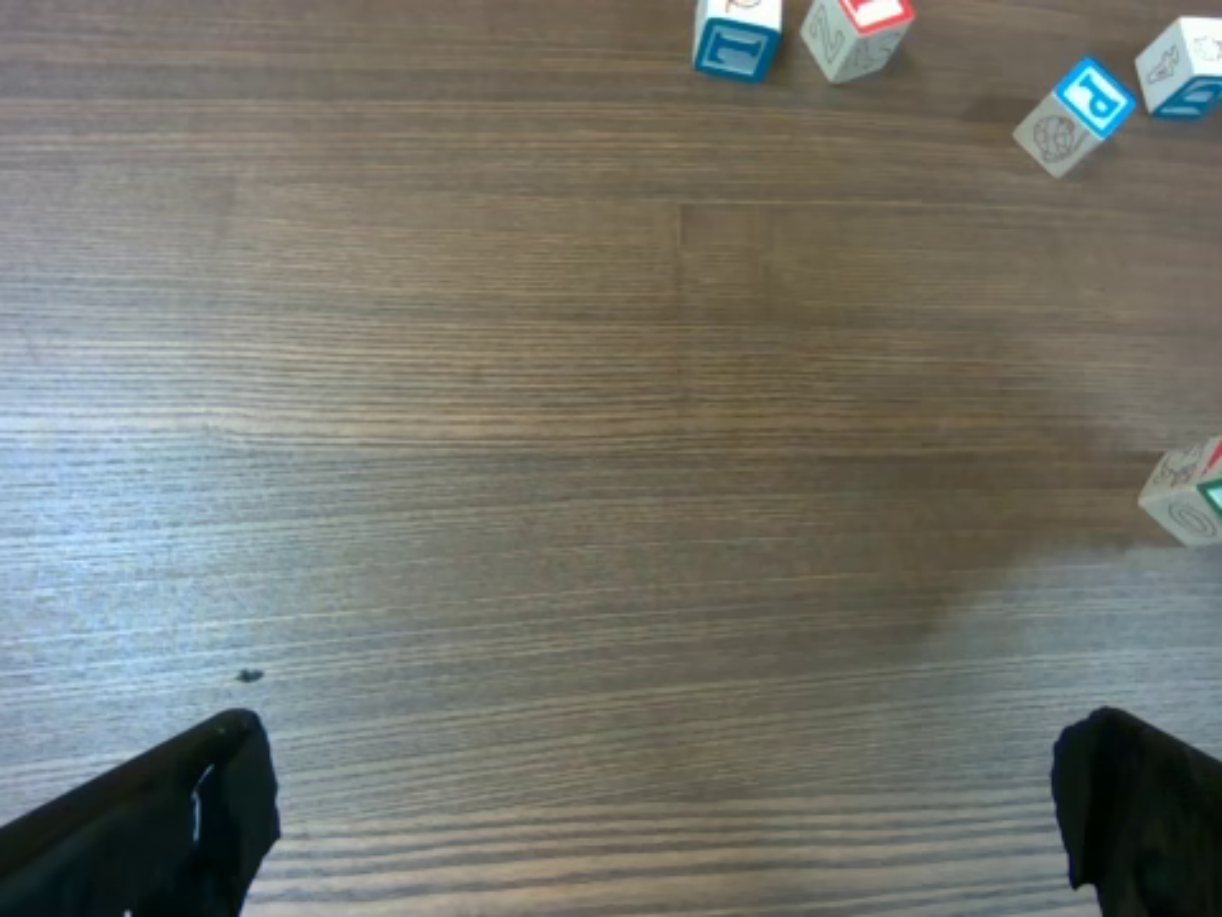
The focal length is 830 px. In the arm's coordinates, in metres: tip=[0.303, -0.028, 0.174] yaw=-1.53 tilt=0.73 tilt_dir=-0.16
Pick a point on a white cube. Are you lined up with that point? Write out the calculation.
White cube: at (1190, 64)
Spot straight below the gripper: (572, 705)
Error right in the image ≈ 0.257 m
Error up in the image ≈ 0.274 m
Image right, in the arm's axes = (cos(yaw), sin(yaw)) = (cos(-1.53), sin(-1.53)) = (0.041, -0.999)
Image up, in the arm's axes = (-sin(yaw), cos(yaw)) = (0.999, 0.041)
Move = error right × image right + error up × image up = 0.257 × (0.041, -0.999) + 0.274 × (0.999, 0.041) = (0.284, -0.246) m
Target = tip + move = (0.303, -0.028) + (0.284, -0.246) = (0.587, -0.274) m
Distance to move = √(0.284² + (-0.246)²) = 0.376 m
Lined up (within 0.02 m)? 0.376 ≥ 0.02, so no
